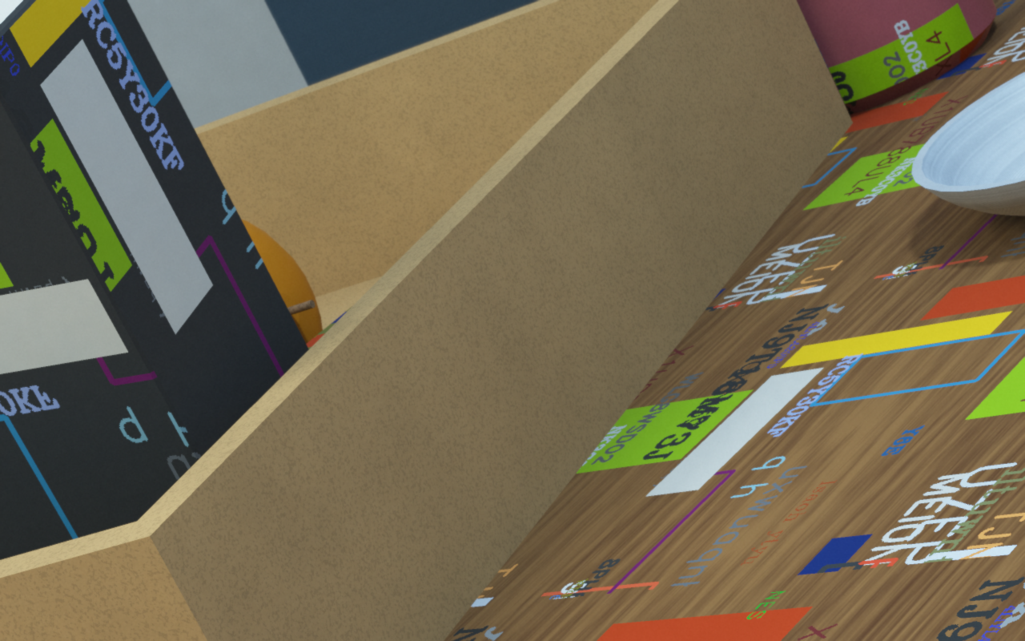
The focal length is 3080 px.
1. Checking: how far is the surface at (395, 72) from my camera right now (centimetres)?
I'd say 106.5 centimeters.
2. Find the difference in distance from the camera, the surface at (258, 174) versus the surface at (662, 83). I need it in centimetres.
That's about 19.3 centimeters.
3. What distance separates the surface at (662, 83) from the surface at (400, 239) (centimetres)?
Estimated: 20.4 centimeters.
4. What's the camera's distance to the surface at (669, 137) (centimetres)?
Its depth is about 91.1 centimeters.
